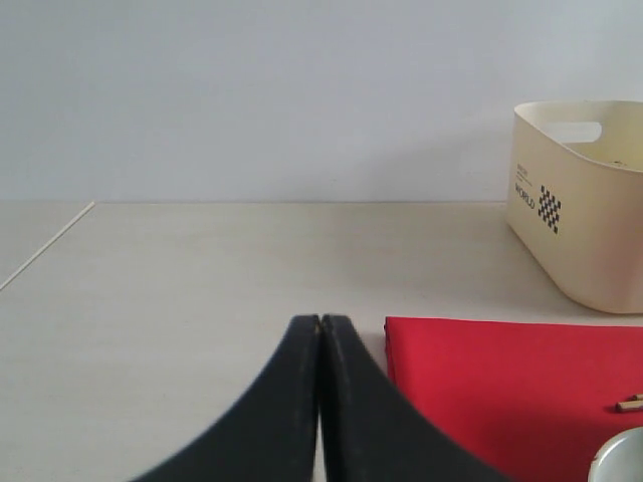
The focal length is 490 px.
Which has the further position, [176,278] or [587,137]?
[587,137]

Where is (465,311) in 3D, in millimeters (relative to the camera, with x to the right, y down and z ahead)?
(136, 87, 462)

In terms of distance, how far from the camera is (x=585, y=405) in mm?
348

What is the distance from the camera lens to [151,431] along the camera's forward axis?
0.36m

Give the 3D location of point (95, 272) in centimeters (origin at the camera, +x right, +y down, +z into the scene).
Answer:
(-24.6, 5.9, 54.7)

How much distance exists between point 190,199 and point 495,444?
525 millimetres

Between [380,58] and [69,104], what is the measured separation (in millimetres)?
413

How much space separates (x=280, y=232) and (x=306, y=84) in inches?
7.55

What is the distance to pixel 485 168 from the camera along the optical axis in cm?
67.0

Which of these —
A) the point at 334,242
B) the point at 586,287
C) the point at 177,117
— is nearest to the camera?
the point at 586,287

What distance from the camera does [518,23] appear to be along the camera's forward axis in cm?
58.6

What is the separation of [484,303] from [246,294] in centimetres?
23.2

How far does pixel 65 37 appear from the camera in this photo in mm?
623

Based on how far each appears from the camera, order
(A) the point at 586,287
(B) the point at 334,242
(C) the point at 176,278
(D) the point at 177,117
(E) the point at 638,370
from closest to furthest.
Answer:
(E) the point at 638,370
(A) the point at 586,287
(C) the point at 176,278
(B) the point at 334,242
(D) the point at 177,117

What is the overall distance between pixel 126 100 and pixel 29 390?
393 mm

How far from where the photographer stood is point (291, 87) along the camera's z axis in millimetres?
637

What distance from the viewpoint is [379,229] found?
0.62 metres

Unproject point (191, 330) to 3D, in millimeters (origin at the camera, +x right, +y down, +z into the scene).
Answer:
(-116, 102, 450)

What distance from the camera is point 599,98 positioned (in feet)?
2.00

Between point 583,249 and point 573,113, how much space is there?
0.22 meters

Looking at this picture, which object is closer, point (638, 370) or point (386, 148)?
point (638, 370)

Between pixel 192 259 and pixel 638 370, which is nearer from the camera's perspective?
pixel 638 370

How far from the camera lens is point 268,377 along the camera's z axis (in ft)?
0.28
